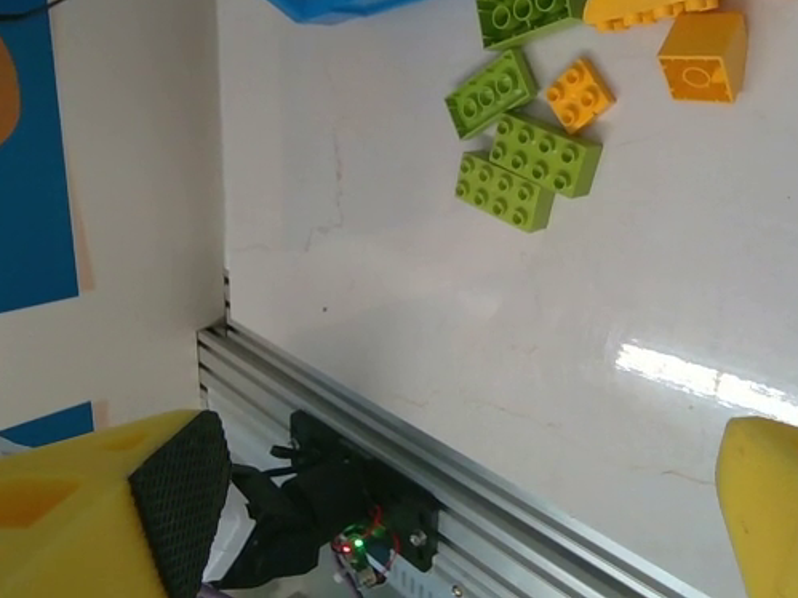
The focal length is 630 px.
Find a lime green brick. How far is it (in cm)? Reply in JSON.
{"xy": [533, 151], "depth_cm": 37.3}
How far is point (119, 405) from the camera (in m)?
0.711
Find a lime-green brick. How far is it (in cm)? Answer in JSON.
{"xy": [501, 87], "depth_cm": 39.0}
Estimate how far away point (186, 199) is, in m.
0.729
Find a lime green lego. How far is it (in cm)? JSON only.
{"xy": [544, 0], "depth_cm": 35.3}
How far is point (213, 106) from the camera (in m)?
0.731
